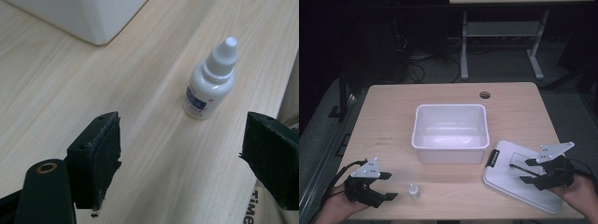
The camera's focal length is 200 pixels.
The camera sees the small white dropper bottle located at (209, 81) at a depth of 13.4 cm.
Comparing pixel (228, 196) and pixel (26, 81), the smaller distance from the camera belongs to pixel (228, 196).
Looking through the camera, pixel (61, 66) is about 20.4 cm away.
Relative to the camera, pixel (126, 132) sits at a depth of 17.9 cm.
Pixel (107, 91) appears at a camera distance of 19.4 cm.
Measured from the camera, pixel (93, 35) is 19.2 cm away.
